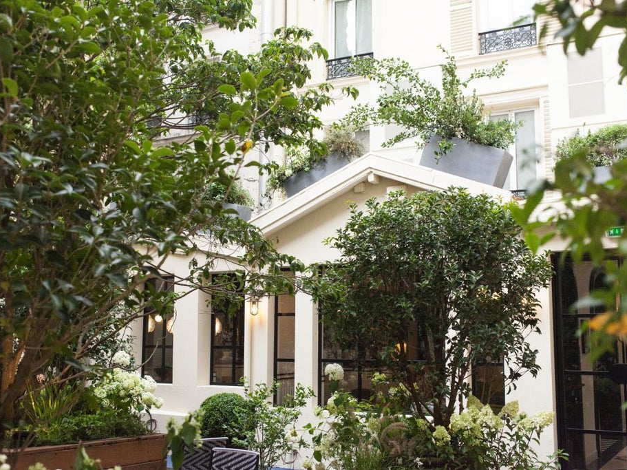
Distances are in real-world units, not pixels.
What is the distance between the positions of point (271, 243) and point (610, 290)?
11.9 ft

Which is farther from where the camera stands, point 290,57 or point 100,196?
point 290,57

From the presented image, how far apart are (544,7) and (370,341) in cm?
481

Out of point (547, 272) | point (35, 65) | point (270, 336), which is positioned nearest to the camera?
point (35, 65)

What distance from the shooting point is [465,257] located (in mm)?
5586

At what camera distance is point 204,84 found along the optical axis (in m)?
5.96

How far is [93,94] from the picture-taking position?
3.12 meters

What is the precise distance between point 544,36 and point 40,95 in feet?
8.42

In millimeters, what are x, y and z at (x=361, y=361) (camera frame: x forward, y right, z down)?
(6171, 456, 1199)

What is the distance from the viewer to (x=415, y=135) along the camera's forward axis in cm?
1045

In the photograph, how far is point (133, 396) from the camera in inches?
274

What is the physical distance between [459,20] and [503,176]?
4.62m

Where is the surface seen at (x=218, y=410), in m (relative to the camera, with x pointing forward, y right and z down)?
(10.11, -1.47, 2.72)

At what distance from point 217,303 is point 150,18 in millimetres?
2908

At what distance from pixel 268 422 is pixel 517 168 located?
6716 millimetres

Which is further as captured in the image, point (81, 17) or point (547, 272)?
point (547, 272)

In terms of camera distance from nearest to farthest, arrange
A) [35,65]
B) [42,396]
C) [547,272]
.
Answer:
[35,65], [547,272], [42,396]

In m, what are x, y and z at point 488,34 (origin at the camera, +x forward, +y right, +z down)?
(12.51, 3.36, -3.86)

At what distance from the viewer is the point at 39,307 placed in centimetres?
269

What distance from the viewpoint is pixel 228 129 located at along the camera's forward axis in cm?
331

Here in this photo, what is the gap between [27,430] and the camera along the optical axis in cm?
620

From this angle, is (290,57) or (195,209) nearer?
(195,209)

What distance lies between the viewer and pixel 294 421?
8.50 m
